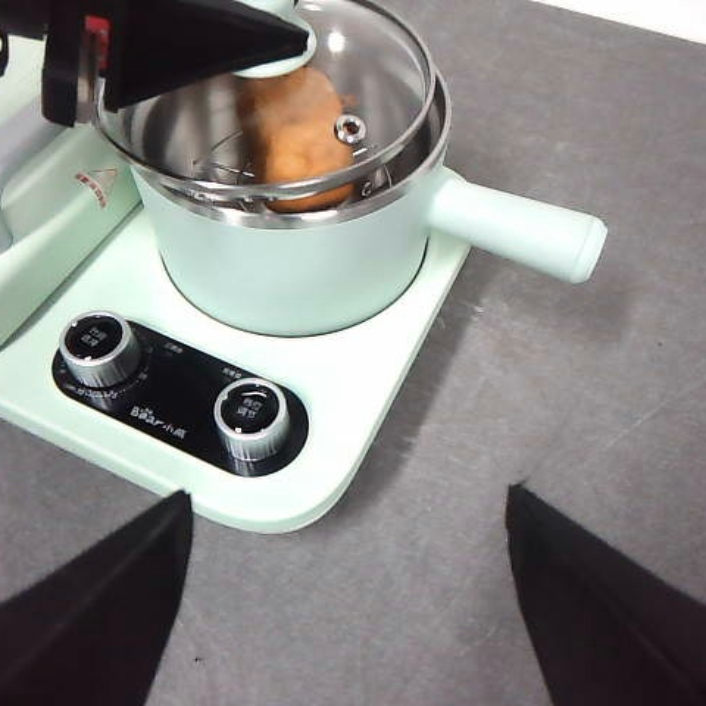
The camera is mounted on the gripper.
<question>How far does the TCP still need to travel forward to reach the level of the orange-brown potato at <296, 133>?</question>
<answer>8.8 in</answer>
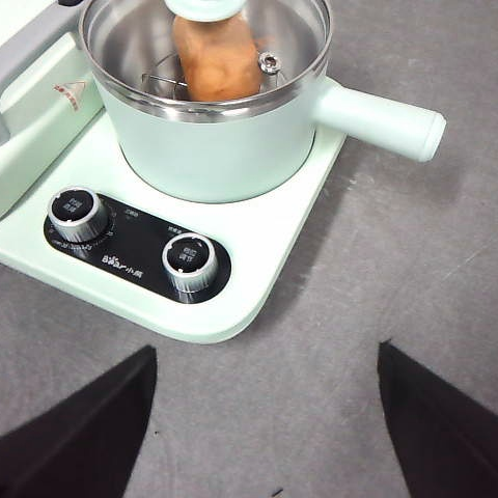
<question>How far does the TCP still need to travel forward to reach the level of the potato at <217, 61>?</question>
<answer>8.5 in</answer>
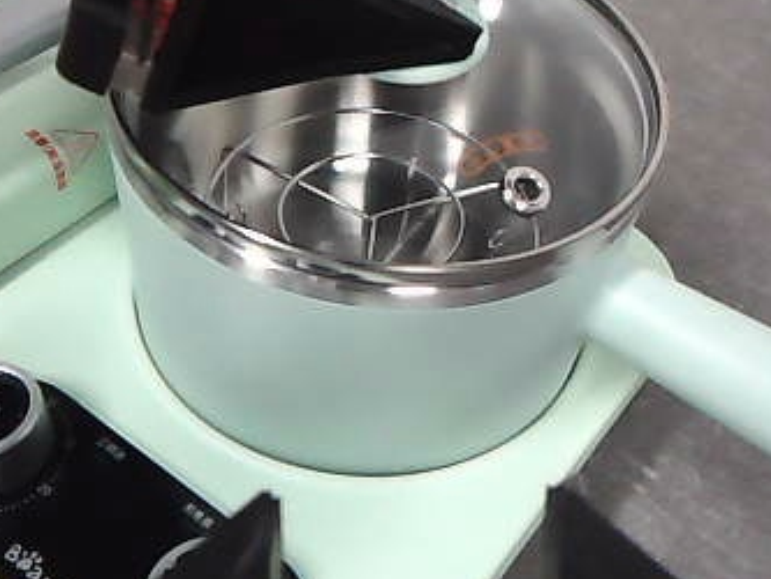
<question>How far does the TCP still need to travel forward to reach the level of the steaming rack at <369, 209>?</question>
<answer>8.7 in</answer>
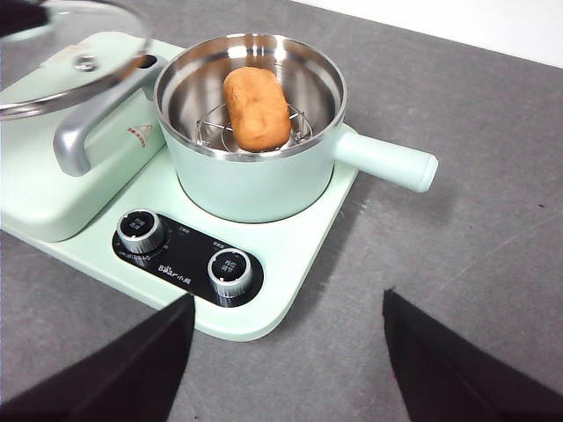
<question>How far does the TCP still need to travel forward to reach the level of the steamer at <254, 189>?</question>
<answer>7.6 in</answer>
